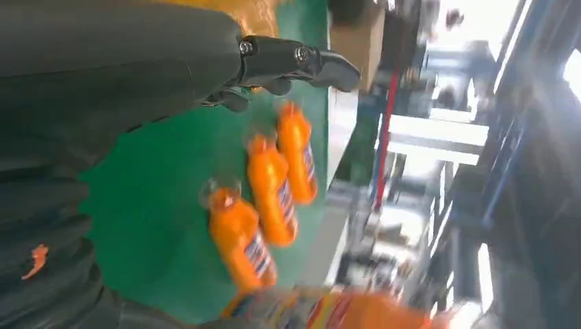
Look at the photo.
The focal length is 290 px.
Which is closer to the camera if you compare point (x=136, y=295) and point (x=198, y=192)? -> point (x=136, y=295)
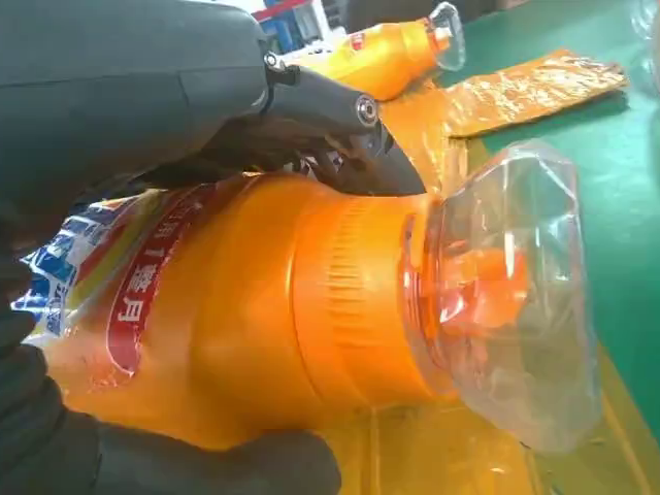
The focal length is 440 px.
Which is closer to the camera if you compare point (x=426, y=74) and point (x=433, y=446)? -> point (x=433, y=446)
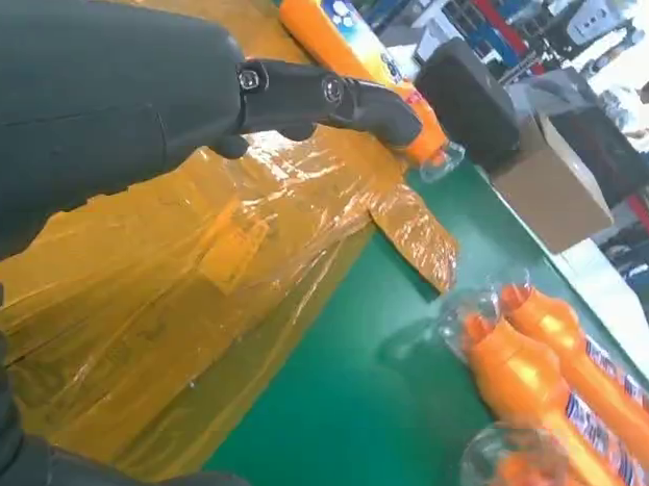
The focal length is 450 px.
Which is closer to the camera if you compare point (x=493, y=109) and point (x=602, y=407)? -> point (x=602, y=407)
